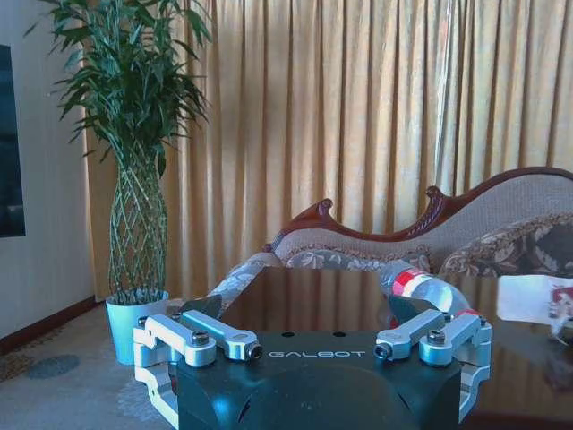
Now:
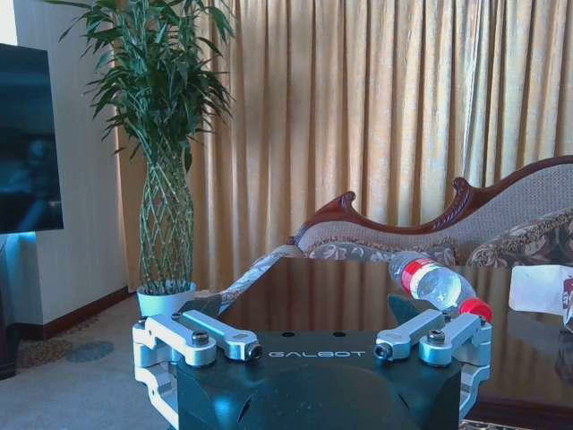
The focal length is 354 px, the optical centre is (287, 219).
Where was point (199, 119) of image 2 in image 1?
[173, 123]
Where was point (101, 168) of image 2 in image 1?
[68, 172]
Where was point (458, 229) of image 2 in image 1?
[432, 237]
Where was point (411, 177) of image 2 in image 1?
[385, 185]
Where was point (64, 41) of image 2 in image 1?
[28, 37]
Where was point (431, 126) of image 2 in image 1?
[405, 136]
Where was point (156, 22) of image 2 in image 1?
[129, 23]
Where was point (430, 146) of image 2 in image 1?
[403, 155]
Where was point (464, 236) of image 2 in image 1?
[437, 244]
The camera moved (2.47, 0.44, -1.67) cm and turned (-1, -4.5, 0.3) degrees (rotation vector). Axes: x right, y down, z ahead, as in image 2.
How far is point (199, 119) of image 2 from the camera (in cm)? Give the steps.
In image 1: (173, 123)
Lens distortion: small
With the camera's turn undone = (173, 123) rotated by (1, 4.5, -0.3) degrees = (202, 119)
Shift in x = 202 - 199 = 3 px, too small to triangulate
Estimated depth ≈ 198.1 cm
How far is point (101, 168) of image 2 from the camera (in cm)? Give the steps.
In image 1: (68, 172)
Lens distortion: small
With the camera's turn undone = (68, 172) rotated by (1, 4.5, -0.3) degrees = (104, 169)
Shift in x = 104 - 101 = 3 px, too small to triangulate
Estimated depth ≈ 256.9 cm
